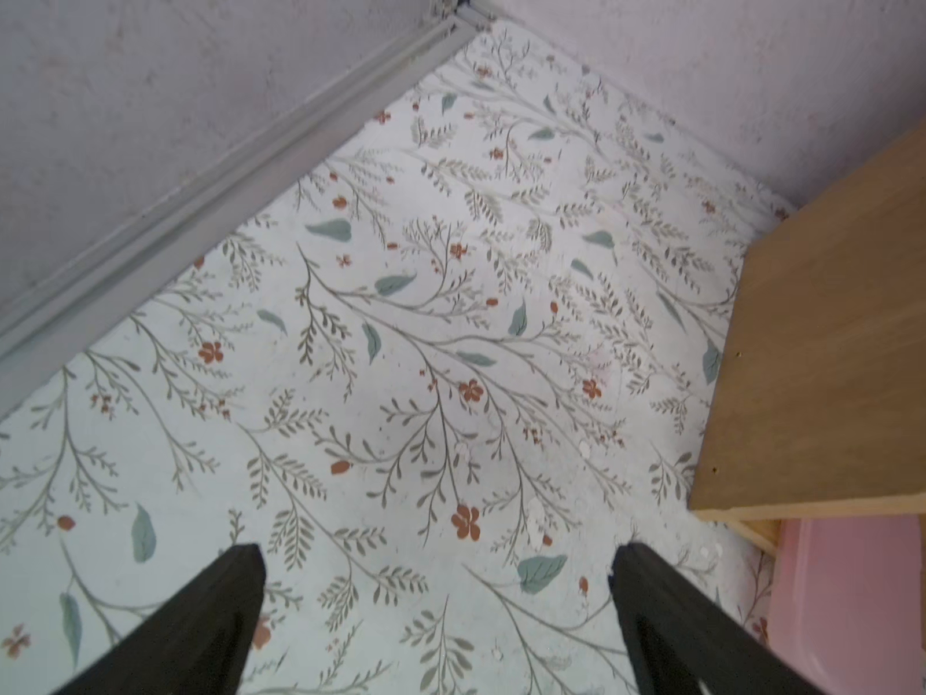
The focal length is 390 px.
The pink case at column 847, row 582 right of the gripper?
yes
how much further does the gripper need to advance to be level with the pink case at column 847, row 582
Approximately 8.6 cm.
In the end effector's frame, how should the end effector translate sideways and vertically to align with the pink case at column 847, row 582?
24.2 cm right / 13.9 cm down.
